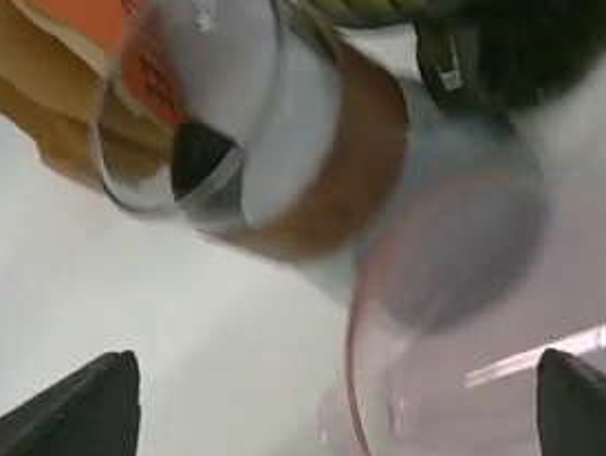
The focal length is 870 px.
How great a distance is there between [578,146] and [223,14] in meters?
0.13

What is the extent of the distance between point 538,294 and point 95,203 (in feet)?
0.89

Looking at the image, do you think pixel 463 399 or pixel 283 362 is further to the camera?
pixel 283 362

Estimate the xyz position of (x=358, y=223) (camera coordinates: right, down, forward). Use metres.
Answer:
(0.016, -0.001, 0.252)

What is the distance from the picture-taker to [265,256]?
25.9 centimetres

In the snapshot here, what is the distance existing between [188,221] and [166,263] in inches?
7.52

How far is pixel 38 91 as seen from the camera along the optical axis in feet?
1.32

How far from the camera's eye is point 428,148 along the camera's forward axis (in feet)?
0.87

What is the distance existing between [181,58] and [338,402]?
14.3 cm

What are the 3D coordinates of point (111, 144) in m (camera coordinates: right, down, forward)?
(-0.056, -0.024, 0.256)

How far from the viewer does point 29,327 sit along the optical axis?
0.49 m

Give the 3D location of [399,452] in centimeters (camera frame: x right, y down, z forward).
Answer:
(3.5, 8.1, 30.5)

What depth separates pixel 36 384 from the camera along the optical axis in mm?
467

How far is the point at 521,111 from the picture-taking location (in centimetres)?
31.2

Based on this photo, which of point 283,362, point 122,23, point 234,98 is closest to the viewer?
point 234,98

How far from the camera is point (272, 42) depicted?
22.4 centimetres

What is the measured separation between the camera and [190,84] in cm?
26.7

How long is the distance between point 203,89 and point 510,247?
120 millimetres

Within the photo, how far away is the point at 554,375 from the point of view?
0.453 feet

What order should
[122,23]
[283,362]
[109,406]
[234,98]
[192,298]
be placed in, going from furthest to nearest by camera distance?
[122,23] → [192,298] → [283,362] → [234,98] → [109,406]

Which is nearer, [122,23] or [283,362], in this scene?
[283,362]

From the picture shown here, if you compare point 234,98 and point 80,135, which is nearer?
point 234,98

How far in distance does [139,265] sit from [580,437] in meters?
0.34
